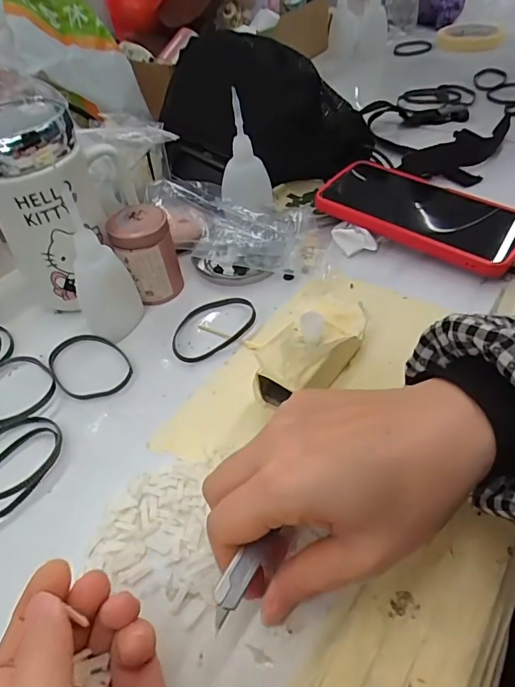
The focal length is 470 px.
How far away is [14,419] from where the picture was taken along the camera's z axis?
30.4cm

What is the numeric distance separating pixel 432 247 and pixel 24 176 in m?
0.292

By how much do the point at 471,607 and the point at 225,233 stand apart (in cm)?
29.8

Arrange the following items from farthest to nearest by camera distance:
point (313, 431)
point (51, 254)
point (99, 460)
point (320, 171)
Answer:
point (320, 171), point (51, 254), point (99, 460), point (313, 431)

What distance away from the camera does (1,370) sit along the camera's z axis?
1.112ft

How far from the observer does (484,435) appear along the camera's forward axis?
0.612 ft

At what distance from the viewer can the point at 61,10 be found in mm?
464

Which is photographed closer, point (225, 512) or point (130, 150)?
point (225, 512)

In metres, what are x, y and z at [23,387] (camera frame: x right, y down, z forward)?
(-0.160, 0.030, 0.325)

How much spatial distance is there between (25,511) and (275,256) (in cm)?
24.6

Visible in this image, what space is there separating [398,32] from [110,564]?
97.3 centimetres

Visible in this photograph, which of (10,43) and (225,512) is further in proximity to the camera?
(10,43)

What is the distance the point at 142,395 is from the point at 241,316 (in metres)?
0.097

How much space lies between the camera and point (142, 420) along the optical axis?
0.301 meters

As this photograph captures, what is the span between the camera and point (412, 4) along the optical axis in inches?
32.95

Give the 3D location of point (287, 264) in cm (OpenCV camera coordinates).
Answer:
(2.4, -6.3, 38.1)

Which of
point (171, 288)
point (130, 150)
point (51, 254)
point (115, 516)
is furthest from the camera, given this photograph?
point (130, 150)

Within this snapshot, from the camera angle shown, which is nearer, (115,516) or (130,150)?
(115,516)

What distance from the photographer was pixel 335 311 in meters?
0.305

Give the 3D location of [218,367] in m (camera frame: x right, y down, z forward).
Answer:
(-0.027, 0.016, 0.326)

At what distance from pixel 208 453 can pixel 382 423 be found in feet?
0.390

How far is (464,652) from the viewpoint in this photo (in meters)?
0.200

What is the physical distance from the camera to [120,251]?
0.344m
